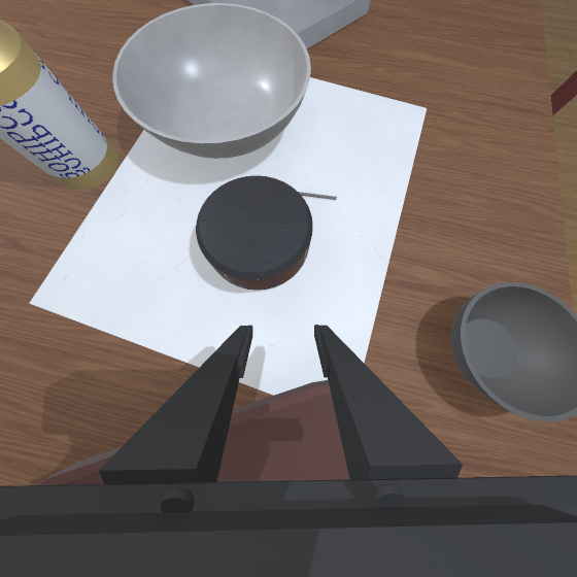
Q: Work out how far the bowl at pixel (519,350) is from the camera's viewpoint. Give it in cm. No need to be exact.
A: 18 cm
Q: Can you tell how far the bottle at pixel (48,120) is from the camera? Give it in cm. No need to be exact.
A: 16 cm
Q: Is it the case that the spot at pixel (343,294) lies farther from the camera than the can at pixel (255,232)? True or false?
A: true
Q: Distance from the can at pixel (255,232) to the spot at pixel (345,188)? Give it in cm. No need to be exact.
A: 11 cm
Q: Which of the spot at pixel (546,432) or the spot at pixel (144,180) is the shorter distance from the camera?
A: the spot at pixel (546,432)
